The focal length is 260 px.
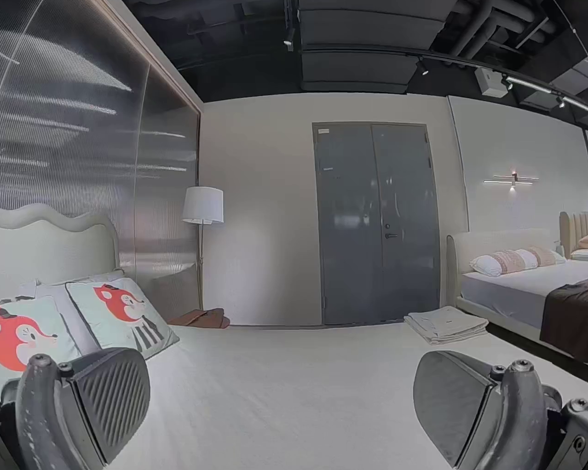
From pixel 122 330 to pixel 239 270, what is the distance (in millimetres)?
2053

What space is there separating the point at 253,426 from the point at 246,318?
2404mm

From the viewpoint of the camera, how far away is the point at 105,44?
1148mm

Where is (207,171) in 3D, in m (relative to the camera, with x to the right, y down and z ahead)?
(-1.021, -0.756, 2.932)

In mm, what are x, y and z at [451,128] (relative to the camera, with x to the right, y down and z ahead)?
(2059, -1375, 2829)

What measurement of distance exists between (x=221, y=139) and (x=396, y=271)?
8.480ft

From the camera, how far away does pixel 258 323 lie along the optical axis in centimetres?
284.2

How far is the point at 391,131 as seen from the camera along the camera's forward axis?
2865 mm

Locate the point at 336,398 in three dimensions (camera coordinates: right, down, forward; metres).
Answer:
(0.125, 0.469, 0.655)

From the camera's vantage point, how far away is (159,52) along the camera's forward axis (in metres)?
1.782

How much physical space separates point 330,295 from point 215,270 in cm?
131.8

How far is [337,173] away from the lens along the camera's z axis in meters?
2.877

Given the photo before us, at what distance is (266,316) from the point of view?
9.326 ft

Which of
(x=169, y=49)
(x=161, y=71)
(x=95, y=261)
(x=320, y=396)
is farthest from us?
(x=169, y=49)

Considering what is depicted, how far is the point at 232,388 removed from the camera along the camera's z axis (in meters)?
0.715

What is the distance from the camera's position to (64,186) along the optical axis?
99.5 cm

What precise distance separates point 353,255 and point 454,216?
4.481ft

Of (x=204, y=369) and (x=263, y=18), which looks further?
(x=263, y=18)

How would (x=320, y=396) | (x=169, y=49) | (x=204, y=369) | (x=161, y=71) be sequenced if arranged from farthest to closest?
(x=169, y=49)
(x=161, y=71)
(x=204, y=369)
(x=320, y=396)

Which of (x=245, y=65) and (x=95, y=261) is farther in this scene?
(x=245, y=65)

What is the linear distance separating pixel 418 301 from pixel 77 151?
134.59 inches

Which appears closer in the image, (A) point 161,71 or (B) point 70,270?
(B) point 70,270

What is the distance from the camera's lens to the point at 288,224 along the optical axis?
9.426 ft
